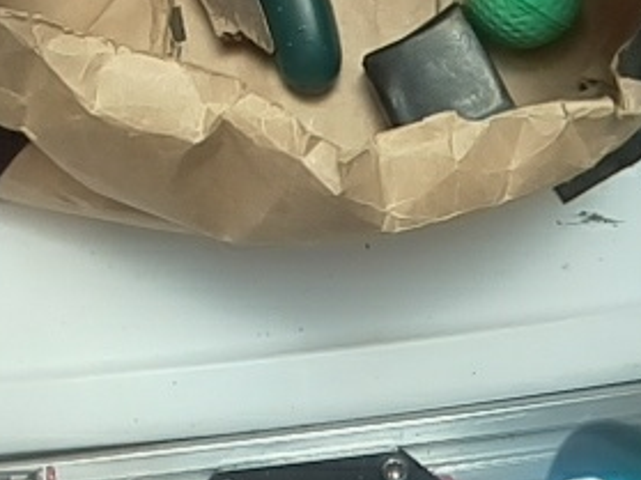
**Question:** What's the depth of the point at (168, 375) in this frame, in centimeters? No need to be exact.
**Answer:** 28 centimeters.

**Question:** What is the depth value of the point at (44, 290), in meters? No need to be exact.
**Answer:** 0.27 meters.

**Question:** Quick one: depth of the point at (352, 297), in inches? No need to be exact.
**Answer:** 11 inches.

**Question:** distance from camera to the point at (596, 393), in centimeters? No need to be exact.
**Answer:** 29 centimeters.

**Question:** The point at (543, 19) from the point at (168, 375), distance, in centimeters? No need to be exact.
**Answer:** 18 centimeters.

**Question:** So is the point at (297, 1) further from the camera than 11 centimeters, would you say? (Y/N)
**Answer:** Y.

